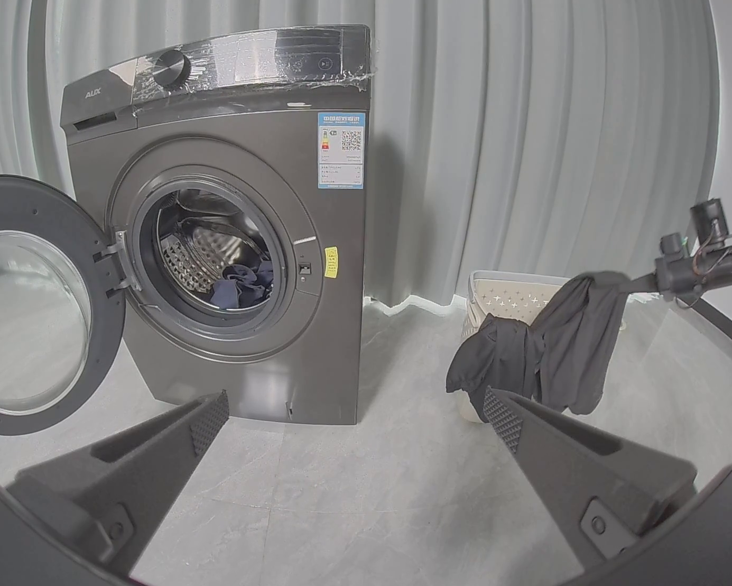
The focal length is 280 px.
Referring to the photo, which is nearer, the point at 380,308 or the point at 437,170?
the point at 437,170

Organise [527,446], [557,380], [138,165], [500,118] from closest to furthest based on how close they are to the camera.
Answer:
[527,446], [138,165], [557,380], [500,118]

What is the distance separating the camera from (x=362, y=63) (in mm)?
290

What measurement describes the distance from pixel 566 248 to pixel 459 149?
70.9cm

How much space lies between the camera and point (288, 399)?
635mm

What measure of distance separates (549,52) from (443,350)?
4.005ft

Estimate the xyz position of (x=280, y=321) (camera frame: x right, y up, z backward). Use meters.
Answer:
(-0.165, -0.057, -0.517)

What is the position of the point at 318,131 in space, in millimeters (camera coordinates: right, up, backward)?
(-66, 227, -342)

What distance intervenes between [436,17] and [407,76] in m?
0.29

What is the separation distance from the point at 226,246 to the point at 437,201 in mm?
783

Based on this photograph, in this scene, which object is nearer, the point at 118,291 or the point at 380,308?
the point at 118,291

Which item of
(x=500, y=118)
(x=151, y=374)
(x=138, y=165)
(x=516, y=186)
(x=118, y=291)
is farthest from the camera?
(x=516, y=186)

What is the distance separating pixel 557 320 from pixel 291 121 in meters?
0.61

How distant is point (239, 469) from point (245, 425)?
129 millimetres

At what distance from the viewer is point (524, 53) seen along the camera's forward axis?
2.173ft

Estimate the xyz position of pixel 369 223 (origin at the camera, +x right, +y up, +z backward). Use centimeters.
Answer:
(1.5, 27.3, -105.3)

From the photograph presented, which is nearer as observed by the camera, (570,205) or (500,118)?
(500,118)

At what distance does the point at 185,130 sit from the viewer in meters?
0.32

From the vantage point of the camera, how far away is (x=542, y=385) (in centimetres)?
53.8

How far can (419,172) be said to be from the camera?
949mm

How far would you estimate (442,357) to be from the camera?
954mm

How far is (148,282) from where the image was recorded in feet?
1.54

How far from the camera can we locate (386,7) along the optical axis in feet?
2.04
